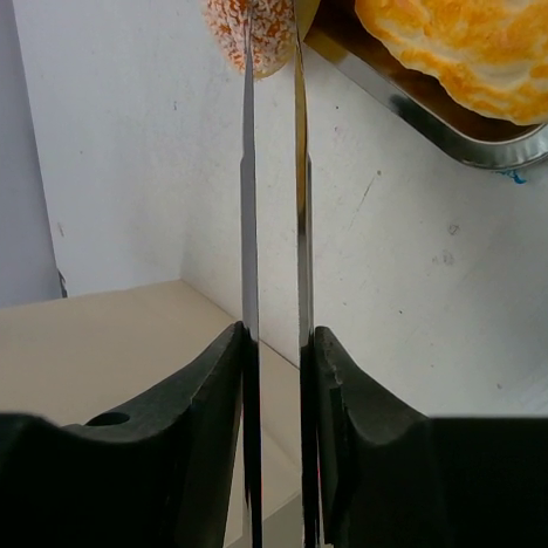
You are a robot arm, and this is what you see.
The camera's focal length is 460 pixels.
Query: you're the gripper. is the bun at column 518, row 61 less than 21 centimetres from your fingertips? Return a boolean.
Result: true
